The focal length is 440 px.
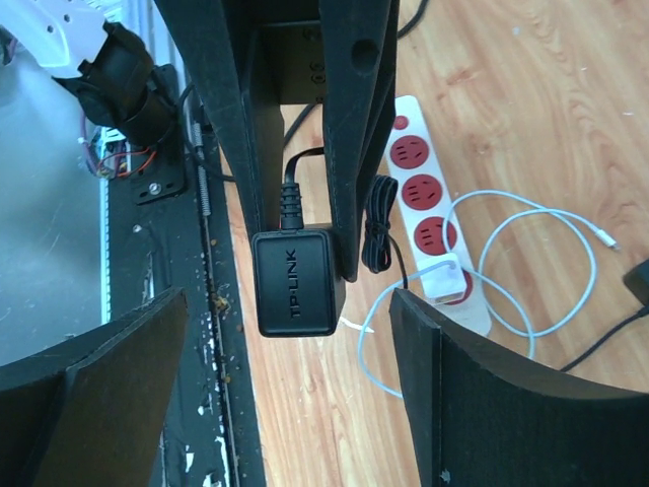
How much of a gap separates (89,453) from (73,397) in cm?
1.4

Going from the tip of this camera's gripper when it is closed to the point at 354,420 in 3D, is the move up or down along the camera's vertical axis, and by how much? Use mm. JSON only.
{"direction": "down", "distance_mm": 136}

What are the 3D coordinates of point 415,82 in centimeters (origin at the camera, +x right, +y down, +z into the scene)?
(10.0, -17.9, 48.7)

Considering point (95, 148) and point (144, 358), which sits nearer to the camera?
point (144, 358)

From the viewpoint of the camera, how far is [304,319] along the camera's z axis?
14.1 cm

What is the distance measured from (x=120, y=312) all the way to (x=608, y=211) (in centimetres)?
49.3

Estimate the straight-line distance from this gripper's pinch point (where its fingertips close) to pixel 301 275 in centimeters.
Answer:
1.3

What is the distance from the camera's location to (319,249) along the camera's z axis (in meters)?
0.14

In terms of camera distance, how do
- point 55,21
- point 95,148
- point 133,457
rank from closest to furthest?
point 133,457, point 55,21, point 95,148

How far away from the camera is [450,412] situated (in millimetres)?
91

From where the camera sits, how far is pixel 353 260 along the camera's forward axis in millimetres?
157

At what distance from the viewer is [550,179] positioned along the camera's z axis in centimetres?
41.8

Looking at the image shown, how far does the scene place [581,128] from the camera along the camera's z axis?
428 millimetres

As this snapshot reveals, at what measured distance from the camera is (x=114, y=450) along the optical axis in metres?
0.09

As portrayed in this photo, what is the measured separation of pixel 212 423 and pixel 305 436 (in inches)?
3.64

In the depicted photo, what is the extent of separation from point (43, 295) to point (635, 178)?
63.2 centimetres

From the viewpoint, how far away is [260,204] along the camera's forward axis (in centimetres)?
15.2

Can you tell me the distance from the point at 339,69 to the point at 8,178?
63.6cm

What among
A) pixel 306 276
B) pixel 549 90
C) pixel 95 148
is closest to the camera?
pixel 306 276

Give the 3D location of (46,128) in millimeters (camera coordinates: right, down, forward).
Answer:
(-396, -164, 598)

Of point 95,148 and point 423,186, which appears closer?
point 423,186

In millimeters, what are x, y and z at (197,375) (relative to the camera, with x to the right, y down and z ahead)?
(-127, 132, 429)

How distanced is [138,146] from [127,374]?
489 mm

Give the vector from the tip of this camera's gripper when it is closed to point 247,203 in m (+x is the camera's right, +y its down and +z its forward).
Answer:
(-0.014, -0.033, 0.004)

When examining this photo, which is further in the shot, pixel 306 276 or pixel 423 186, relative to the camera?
pixel 423 186

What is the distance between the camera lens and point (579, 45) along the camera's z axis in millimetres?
458

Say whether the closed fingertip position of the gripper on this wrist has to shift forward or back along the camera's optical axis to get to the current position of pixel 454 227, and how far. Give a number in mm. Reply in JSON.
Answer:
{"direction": "forward", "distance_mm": 242}
